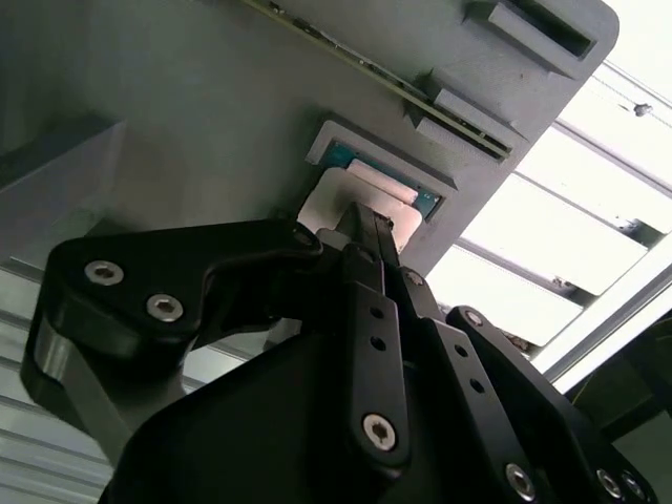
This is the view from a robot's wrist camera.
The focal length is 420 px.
> Estimate the true distance between point (66, 480) and the chip located at (370, 184). (in cm) Roughly is fine. Write numbers in words.
thirty-four centimetres
> Check whether the distance from the camera to point (513, 469) exceeds 4 centimetres.
yep
> How far would I have to move to get from point (300, 349) to point (395, 265) in a straight line? (in cm) Roughly is fine. Write numbers in words.
six centimetres
